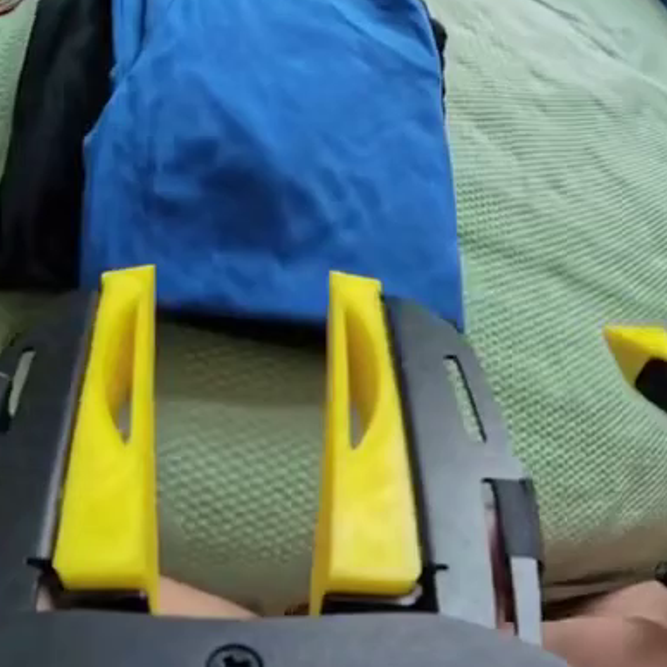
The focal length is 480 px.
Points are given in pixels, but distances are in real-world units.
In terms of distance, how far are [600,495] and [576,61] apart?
0.533 metres

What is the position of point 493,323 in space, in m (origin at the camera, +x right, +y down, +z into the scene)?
(0.112, -0.006, 0.330)

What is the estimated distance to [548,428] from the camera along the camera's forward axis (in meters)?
0.328

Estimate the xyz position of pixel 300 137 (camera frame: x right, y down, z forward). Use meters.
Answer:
(-0.015, -0.101, 0.238)

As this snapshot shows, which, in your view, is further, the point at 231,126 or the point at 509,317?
the point at 509,317

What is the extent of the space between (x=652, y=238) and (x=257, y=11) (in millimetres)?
457

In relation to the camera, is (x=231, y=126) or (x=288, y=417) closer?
(x=231, y=126)

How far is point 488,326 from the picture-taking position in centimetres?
32.8

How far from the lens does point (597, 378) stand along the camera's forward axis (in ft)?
1.189

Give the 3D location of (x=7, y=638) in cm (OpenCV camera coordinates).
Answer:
(-3.7, 3.8, 4.3)

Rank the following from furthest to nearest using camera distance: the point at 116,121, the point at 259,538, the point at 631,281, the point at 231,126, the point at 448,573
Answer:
the point at 631,281 > the point at 259,538 > the point at 231,126 > the point at 116,121 > the point at 448,573

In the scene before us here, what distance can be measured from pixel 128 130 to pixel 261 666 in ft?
0.677

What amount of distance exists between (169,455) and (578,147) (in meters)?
0.483

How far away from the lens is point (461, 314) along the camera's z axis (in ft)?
0.941

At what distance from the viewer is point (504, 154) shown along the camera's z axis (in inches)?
15.48

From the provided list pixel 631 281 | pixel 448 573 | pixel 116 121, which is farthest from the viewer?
pixel 631 281

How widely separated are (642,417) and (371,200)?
0.305m

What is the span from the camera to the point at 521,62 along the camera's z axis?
47.1 centimetres

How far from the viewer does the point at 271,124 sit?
22.7 centimetres

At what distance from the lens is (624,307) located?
0.409m

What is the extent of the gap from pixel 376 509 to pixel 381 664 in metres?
0.026

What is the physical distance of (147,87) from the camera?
19.3 cm

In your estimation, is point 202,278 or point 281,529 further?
point 281,529
